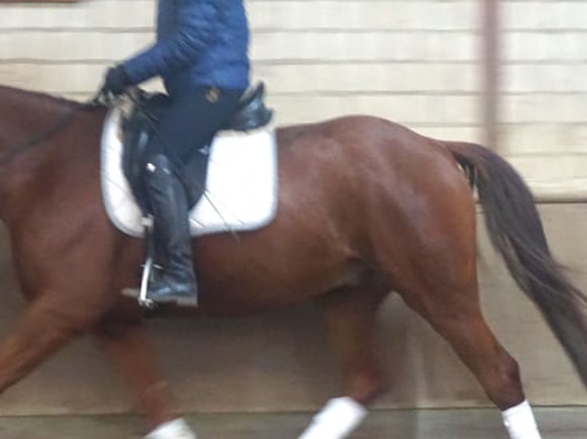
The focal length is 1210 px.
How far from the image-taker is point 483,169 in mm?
5626

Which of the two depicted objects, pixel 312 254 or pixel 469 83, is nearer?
pixel 312 254

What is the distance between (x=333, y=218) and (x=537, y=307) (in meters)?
1.22

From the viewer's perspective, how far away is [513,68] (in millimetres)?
6736

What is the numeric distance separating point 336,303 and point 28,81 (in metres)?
2.12

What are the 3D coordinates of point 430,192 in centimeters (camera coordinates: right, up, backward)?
(59, 12, -532)

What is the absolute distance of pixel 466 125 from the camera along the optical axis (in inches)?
265

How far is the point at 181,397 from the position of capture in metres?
6.07

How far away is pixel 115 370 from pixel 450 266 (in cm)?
181

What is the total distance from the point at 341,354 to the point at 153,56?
65.9 inches

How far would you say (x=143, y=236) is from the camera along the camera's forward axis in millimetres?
5167

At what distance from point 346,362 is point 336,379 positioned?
0.48 m

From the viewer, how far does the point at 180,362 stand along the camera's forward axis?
240 inches

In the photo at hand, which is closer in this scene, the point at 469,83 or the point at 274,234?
the point at 274,234

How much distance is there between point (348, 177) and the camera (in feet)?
17.5

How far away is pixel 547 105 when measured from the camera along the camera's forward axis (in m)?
6.77

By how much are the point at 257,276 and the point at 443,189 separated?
2.94 feet

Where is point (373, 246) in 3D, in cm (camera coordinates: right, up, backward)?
(35, -12, -534)

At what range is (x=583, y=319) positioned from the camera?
5606 mm

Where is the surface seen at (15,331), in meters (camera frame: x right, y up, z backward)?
(-1.17, -0.47, -5.04)

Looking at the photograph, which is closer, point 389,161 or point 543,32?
point 389,161
